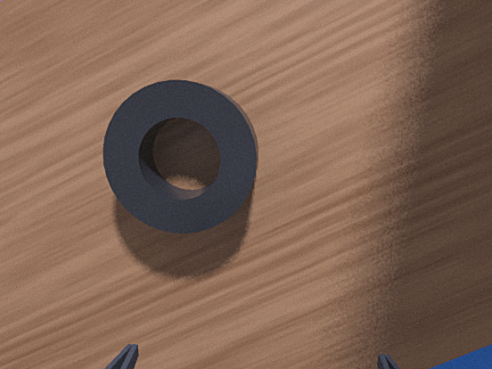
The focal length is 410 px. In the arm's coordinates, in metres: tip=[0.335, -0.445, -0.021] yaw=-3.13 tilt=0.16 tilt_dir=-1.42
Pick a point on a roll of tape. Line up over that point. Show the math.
Roll of tape: at (142, 170)
Going straight down, the gripper lands at: (263, 279)
Offset right in the picture ~ -0.048 m
Offset up in the picture ~ 0.052 m
Picture right, in the arm's axes = (cos(yaw), sin(yaw)) = (cos(-3.13), sin(-3.13)) = (-1.000, -0.012)
Picture up, in the arm's axes = (-sin(yaw), cos(yaw)) = (0.012, -1.000)
Move = offset right * picture right + offset up * picture up = -0.048 * (-1.000, -0.012) + 0.052 * (0.012, -1.000) = (0.049, -0.051) m
Target = tip + move = (0.335, -0.445) + (0.049, -0.051) = (0.384, -0.496) m
Length of the move = sqrt(0.049**2 + (-0.051)**2) = 0.071 m
Lined up already (within 0.02 m)? 0.071 >= 0.02, so no
